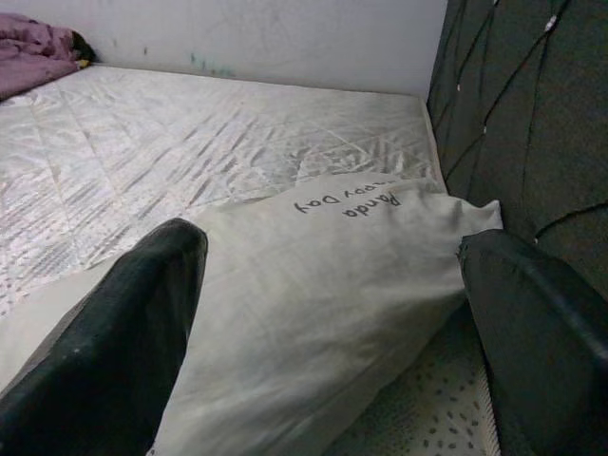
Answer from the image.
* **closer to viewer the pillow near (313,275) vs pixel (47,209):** The pillow near (313,275)
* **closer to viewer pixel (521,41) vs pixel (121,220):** Pixel (521,41)
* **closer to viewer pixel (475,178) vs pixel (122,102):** Pixel (475,178)
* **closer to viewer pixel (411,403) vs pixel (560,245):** Pixel (560,245)
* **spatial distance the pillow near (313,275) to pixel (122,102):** 105.6 cm
